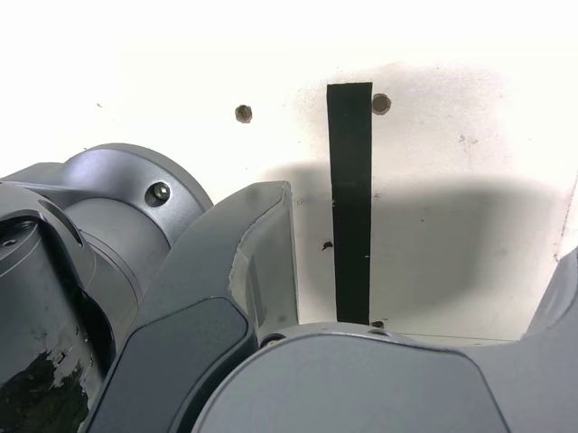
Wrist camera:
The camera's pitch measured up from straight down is 30 degrees.
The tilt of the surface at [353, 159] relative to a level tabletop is 0 degrees.
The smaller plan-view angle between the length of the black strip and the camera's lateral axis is 85 degrees.
